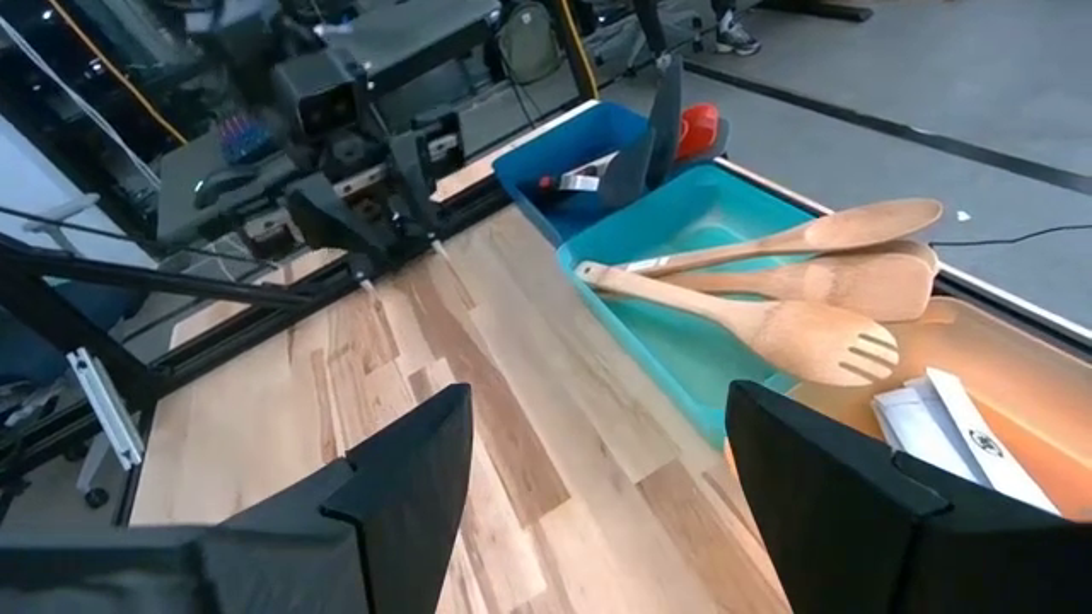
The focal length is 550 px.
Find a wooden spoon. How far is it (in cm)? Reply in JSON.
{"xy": [871, 224], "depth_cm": 38.6}
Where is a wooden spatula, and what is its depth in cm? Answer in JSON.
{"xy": [816, 340], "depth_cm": 34.8}
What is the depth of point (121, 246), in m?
2.738
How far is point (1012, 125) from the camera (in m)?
1.729
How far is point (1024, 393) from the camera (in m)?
0.347
